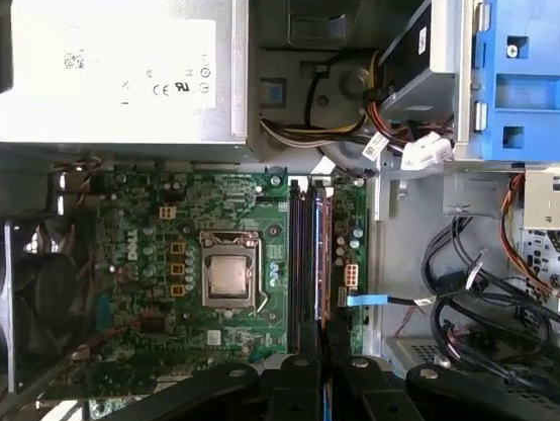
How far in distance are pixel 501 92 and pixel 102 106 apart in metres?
0.199

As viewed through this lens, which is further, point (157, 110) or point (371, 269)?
point (371, 269)

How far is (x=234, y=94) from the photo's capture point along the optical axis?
201 mm

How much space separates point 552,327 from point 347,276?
6.73 inches

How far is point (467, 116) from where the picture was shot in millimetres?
194

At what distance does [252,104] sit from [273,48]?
141mm

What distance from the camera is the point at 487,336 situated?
33.4 centimetres

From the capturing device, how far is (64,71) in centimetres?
20.0

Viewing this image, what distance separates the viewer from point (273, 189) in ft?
1.135

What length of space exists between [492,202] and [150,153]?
0.257 metres

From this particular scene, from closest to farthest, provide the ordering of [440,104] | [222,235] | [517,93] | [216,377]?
[216,377]
[517,93]
[440,104]
[222,235]

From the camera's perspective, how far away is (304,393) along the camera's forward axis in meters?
0.096

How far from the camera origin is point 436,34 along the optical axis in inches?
7.81

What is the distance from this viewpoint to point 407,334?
368 mm

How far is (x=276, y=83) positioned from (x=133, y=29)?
16.8 cm

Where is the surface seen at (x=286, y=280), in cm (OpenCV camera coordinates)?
(0.6, 6.2, 35.0)

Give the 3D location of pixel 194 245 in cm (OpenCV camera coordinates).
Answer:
(-7.4, 3.0, 34.7)

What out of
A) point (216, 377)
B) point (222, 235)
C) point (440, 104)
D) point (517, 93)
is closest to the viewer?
point (216, 377)

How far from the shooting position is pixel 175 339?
0.353 m

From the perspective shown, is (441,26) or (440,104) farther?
(440,104)

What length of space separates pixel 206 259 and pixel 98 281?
97 mm

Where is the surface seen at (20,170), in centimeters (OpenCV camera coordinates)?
(-15.8, -2.4, 24.6)
